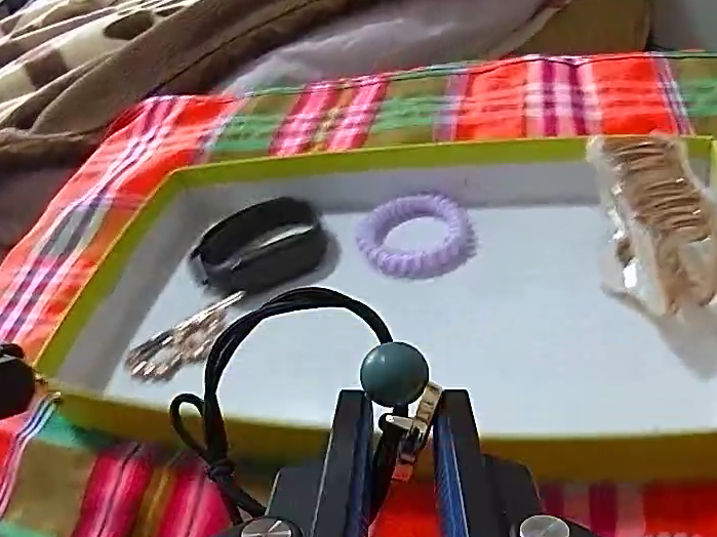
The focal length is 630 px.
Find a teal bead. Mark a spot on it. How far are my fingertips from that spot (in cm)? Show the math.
Where the fingertips would meet: at (401, 427), depth ≈ 12.9 cm
Teal bead: at (392, 371), depth ≈ 11.7 cm
Forward = object depth - fingertip depth = 11.7 - 12.9 = -1.2 cm
Right of the fingertips ≈ -0.2 cm
Down from the fingertips ≈ -1.4 cm
Distance = √(forward² + right² + down²) = √((-1.2)² + (-0.2)² + (-1.4)²) = 1.9 cm
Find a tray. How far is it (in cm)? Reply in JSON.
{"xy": [581, 389], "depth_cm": 21.1}
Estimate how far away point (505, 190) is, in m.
0.29
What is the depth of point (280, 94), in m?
0.44
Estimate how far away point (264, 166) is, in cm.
31.7
